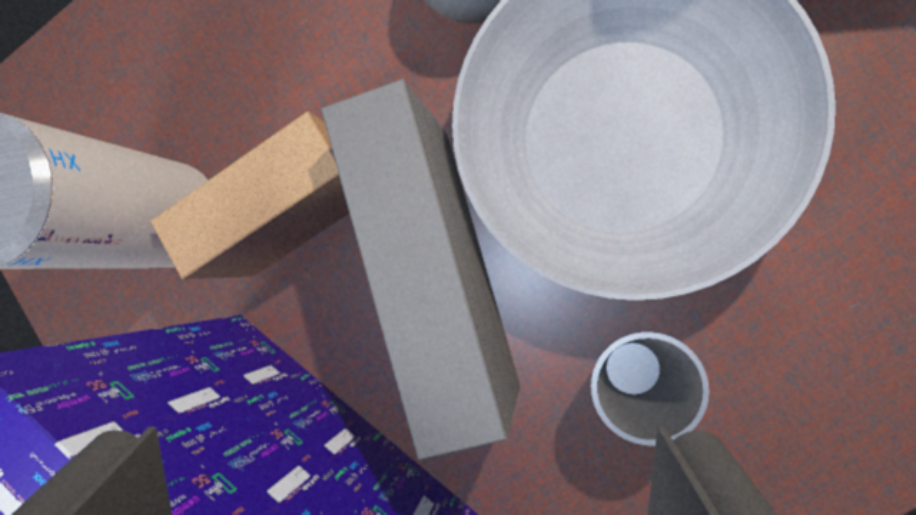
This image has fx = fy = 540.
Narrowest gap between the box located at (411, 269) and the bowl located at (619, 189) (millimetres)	5 millimeters
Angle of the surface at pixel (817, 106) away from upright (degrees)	26 deg
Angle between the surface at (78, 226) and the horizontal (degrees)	90 deg
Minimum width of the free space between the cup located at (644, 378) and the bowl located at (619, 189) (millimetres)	15 millimeters
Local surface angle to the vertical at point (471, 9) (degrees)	10 deg
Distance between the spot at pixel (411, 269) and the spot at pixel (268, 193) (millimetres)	92 millimeters
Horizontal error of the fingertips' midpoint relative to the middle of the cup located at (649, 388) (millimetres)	72 millimeters
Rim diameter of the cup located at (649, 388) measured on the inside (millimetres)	46 millimeters
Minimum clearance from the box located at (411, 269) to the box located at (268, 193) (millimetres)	8 millimeters
